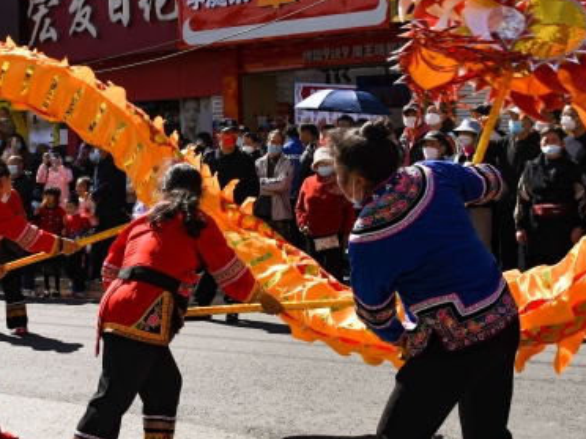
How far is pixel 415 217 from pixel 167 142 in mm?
3113

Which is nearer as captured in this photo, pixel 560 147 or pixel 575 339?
pixel 575 339

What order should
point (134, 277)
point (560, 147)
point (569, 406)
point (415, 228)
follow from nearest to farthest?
point (415, 228) < point (134, 277) < point (569, 406) < point (560, 147)

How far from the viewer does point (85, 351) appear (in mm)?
10313

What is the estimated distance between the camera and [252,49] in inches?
743

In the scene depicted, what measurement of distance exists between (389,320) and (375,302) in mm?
88

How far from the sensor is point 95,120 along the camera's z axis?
7.55m

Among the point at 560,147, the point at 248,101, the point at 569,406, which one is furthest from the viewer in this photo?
the point at 248,101

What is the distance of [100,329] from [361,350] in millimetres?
1338

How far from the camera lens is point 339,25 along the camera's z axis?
1676 cm

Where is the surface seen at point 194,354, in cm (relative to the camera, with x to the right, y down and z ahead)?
(-82, 113, 996)

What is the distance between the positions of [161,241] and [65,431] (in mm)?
2023

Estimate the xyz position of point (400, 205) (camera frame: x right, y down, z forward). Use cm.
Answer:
(41, -6, 473)

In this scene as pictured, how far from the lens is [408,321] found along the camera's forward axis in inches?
190

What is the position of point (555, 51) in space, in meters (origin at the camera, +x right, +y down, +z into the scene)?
(1.25, -0.82, 6.03)

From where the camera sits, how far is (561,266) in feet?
21.2

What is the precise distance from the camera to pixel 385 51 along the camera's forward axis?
17.8 m

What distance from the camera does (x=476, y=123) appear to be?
1140 cm

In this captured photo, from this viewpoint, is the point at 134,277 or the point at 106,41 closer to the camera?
the point at 134,277

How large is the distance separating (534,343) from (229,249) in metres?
1.54

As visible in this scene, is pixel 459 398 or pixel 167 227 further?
pixel 167 227

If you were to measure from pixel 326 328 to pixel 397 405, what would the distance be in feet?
5.05

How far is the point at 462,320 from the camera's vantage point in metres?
4.75
